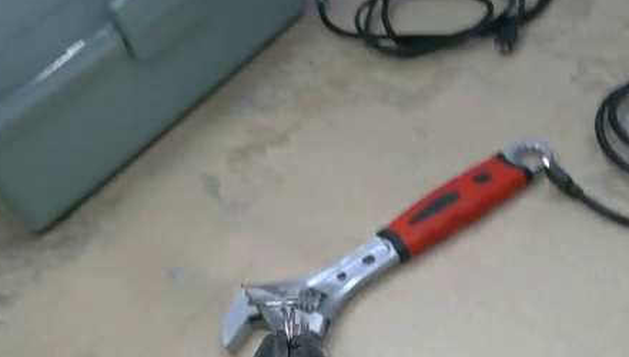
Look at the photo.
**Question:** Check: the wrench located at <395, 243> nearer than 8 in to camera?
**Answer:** no

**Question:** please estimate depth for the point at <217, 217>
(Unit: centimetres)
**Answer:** 48.8 cm

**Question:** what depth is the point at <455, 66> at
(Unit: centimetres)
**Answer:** 56.2 cm

